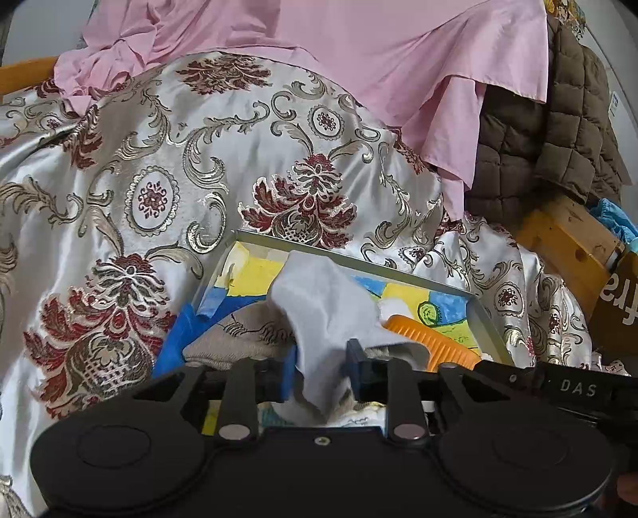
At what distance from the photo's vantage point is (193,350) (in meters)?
0.192

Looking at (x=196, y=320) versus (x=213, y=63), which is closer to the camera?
(x=196, y=320)

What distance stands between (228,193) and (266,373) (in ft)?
0.968

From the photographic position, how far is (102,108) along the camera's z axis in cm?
31.3

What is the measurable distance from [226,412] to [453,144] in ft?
2.119

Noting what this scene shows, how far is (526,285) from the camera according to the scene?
17.26 inches

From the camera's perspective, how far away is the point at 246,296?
0.995 ft

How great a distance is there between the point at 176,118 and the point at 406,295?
38.8 centimetres

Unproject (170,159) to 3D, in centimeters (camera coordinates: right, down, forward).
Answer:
(-18.3, -13.9, 30.4)

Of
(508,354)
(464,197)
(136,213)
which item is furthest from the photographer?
(464,197)

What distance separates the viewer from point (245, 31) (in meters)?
0.571

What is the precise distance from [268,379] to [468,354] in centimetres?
19.0

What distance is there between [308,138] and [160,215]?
23.9 centimetres

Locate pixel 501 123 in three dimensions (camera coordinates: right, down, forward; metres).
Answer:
(0.425, -0.364, 0.553)

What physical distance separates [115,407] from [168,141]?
1.137 feet

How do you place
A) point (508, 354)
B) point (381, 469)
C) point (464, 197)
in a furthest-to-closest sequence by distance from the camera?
point (464, 197)
point (508, 354)
point (381, 469)

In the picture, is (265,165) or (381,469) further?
(265,165)

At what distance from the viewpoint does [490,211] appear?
60.0 cm

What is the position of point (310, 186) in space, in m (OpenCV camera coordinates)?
(-0.017, -0.123, 0.399)

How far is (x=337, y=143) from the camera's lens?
1.403 ft

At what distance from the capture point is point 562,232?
0.484m

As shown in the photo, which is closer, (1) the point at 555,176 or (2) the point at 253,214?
(2) the point at 253,214

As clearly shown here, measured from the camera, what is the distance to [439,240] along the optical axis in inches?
18.88
